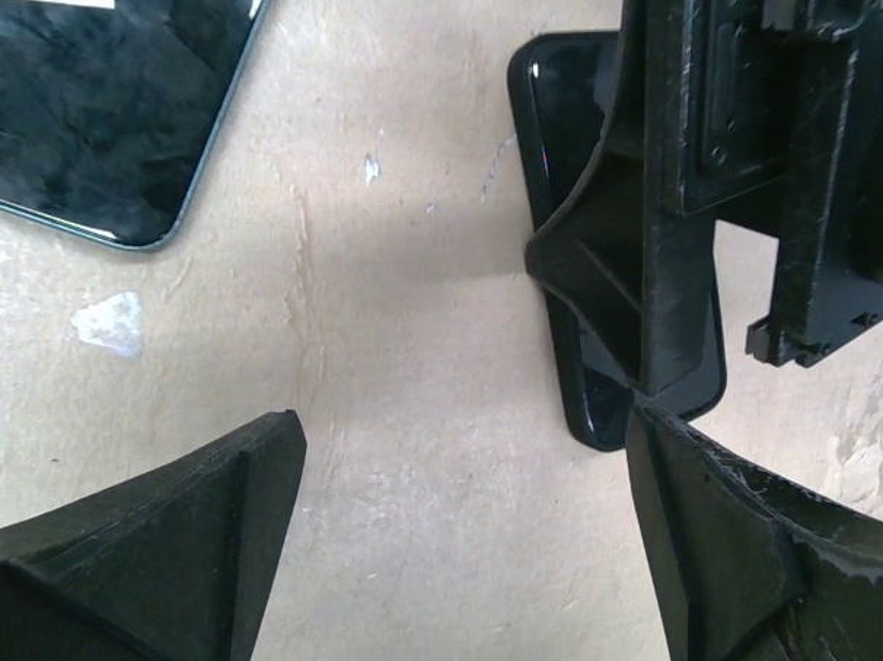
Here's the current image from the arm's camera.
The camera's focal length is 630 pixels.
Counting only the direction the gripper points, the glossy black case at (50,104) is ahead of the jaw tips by 5.8 centimetres.
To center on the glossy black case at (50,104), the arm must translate left.
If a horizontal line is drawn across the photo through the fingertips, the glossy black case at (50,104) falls above it.
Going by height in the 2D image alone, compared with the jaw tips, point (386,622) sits lower.
